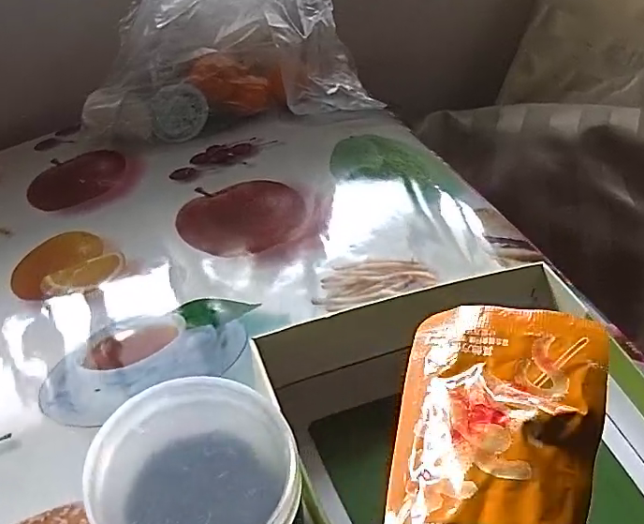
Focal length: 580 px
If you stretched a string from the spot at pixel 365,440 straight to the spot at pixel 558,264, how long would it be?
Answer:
Just about 41.0 cm.
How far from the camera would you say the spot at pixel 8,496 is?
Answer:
About 21.7 cm from the camera.
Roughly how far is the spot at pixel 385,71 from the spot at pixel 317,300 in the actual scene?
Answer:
It's about 41.7 cm.
